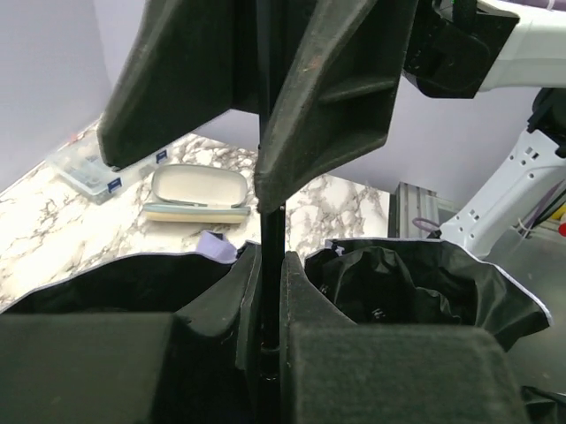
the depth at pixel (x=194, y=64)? Approximately 4.7 in
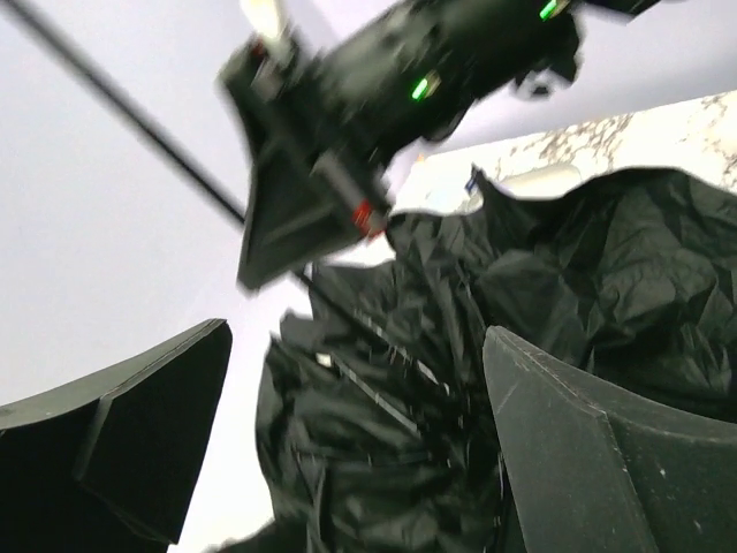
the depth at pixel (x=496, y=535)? Approximately 12.9 in
